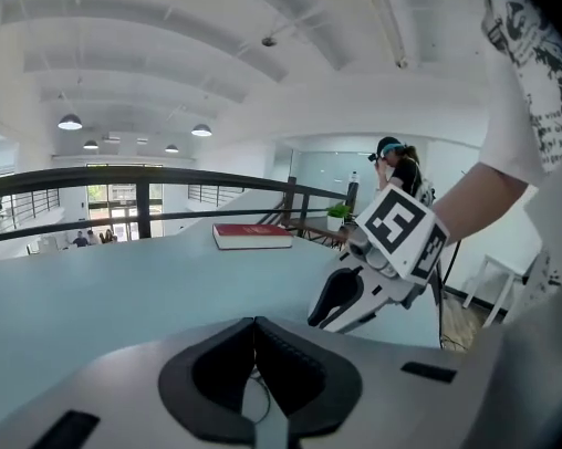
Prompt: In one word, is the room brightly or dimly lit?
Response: Brightly

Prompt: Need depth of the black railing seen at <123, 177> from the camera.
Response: Roughly 0.50 meters.

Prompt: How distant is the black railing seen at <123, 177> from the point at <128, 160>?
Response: Roughly 6.54 meters.

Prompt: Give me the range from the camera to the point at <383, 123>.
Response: Roughly 2.56 meters.

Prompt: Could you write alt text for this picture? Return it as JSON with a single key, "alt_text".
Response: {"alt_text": "Wide-angle view from a gripper over a pale tabletop with a red book, a second gripper bearing black-and-white markers, and a person in a cap holding up a camera in a white room."}

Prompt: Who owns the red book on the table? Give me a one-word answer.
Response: Unknown

